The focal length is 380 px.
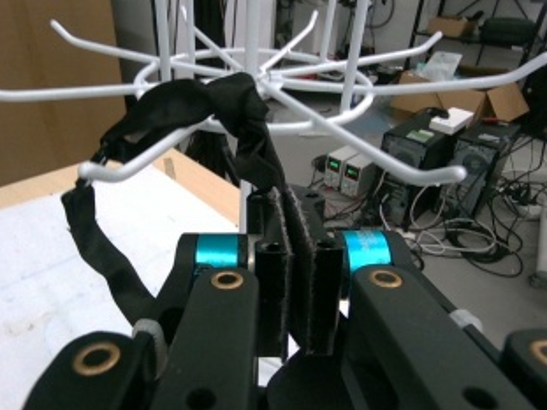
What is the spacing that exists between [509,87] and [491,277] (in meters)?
1.438

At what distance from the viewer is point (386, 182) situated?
1.518m

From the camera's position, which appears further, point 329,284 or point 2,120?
point 2,120

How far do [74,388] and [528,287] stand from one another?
1.529m

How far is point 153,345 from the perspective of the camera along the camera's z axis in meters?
0.061

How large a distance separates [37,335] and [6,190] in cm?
27.0

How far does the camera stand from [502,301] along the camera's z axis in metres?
1.243

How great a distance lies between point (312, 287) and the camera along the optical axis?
0.264ft

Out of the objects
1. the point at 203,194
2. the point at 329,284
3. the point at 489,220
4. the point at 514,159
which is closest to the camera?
the point at 329,284

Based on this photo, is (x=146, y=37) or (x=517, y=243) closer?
(x=517, y=243)

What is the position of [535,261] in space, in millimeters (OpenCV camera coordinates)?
(913, 197, 1410)

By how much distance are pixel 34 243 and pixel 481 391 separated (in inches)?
16.47

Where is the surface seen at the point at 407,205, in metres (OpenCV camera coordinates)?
(0.498, 0.000, 1.484)

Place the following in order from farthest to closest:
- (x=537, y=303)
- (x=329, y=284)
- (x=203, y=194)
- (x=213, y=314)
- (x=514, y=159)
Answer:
(x=514, y=159)
(x=537, y=303)
(x=203, y=194)
(x=329, y=284)
(x=213, y=314)

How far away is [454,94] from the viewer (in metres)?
2.202

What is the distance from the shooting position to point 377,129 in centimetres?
240.5

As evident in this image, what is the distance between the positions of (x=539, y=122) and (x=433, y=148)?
1298mm

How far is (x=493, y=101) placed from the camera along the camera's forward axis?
6.992ft

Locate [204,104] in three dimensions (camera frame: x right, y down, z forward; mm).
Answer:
(-19, -28, 106)

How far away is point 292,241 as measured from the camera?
0.298 ft

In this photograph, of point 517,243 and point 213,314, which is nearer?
point 213,314

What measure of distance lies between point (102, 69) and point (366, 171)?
4.240ft

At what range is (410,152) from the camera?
138.7 centimetres
